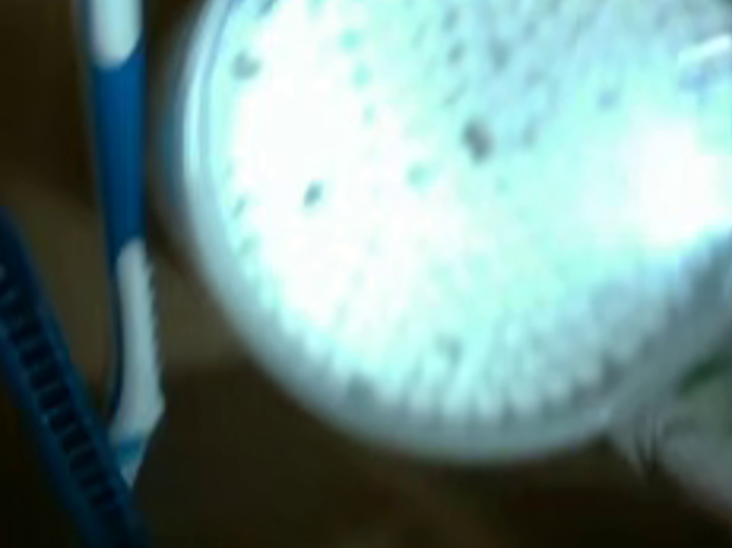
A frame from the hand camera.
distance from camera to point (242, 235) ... 0.13 metres.
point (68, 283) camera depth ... 0.20 metres.
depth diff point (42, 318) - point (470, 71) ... 0.04 metres.
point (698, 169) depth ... 0.14 metres.
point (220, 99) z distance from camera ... 0.12 metres.
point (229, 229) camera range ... 0.13 metres.
